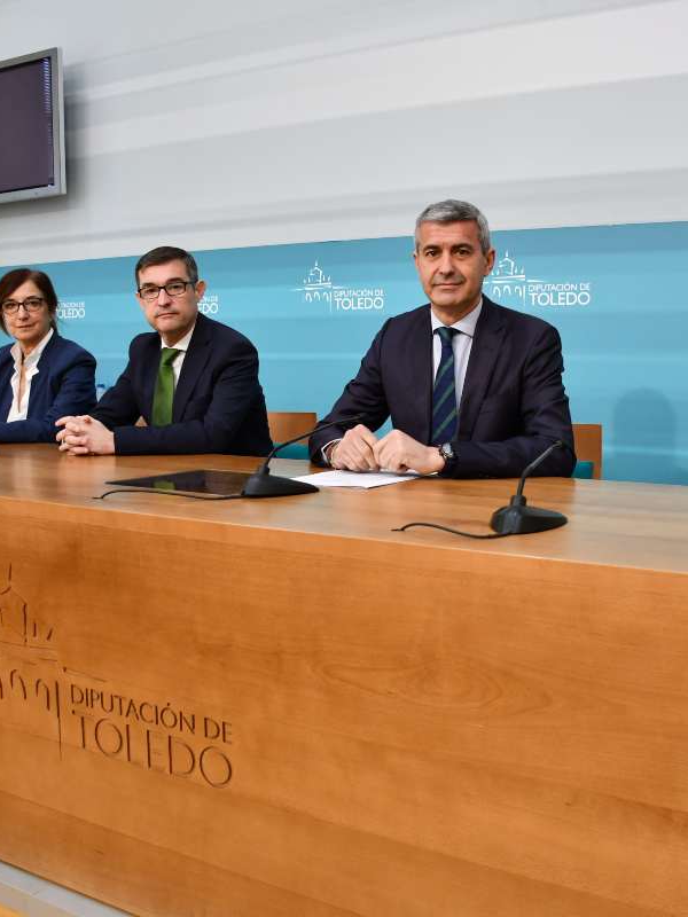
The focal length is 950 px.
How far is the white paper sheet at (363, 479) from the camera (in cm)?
178.1
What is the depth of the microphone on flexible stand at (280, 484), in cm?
151.2
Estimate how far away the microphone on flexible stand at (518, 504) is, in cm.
119.1
